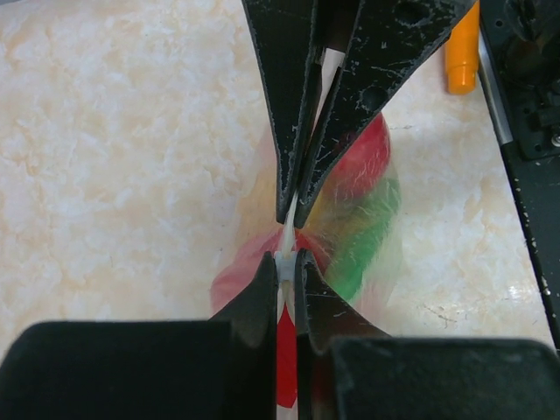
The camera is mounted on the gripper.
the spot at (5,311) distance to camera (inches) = 17.1
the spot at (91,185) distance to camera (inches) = 17.5
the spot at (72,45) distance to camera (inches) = 19.0
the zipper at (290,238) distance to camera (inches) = 5.8
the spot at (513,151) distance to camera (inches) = 14.7
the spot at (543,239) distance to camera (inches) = 14.0
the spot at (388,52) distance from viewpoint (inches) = 3.8
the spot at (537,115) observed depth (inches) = 14.2
